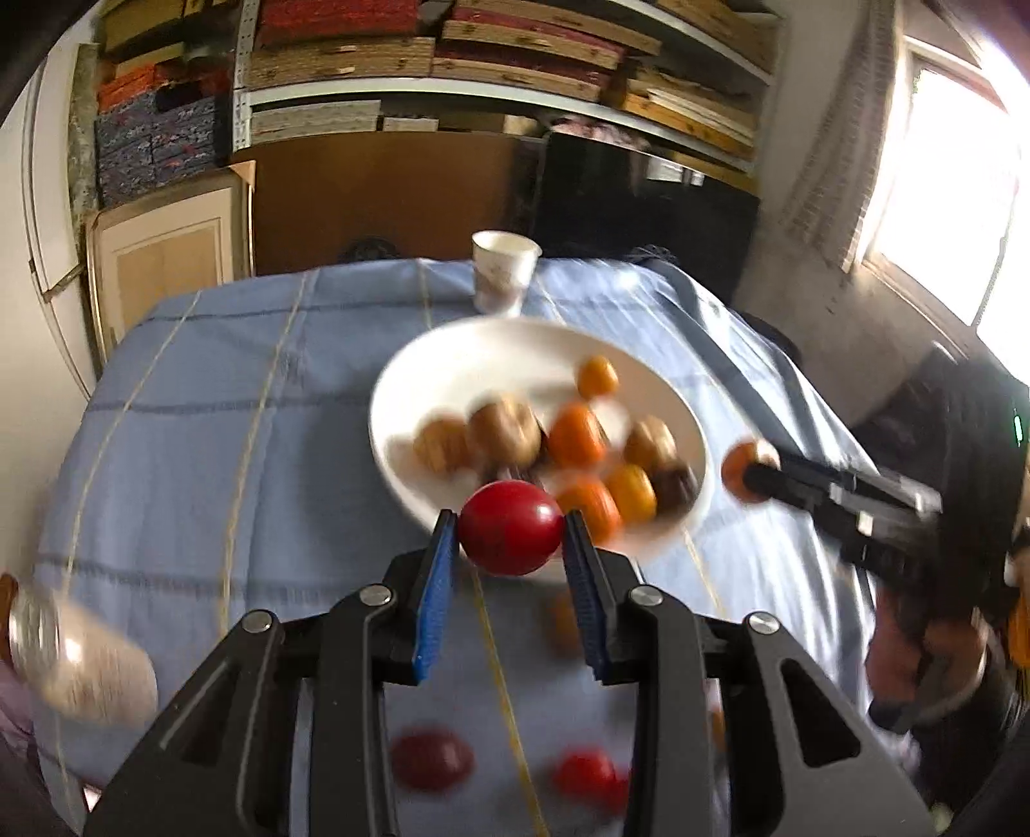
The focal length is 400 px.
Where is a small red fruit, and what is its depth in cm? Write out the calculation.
Pixel: (509, 524)
Endpoints: (472, 495), (547, 560)
Span in pixels = sqrt((547 - 472)^2 + (560 - 495)^2) = 99 px
Actual span: about 3.0 cm
Depth = focal length * actual span / span in pixels = 400 * 3.0 / 99 = 12.1 cm
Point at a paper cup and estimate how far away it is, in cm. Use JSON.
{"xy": [502, 257], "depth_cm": 38.7}
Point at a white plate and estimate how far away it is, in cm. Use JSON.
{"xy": [467, 361], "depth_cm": 34.8}
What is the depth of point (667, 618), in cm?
6.5
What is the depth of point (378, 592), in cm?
7.5
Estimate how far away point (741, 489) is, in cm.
17.3
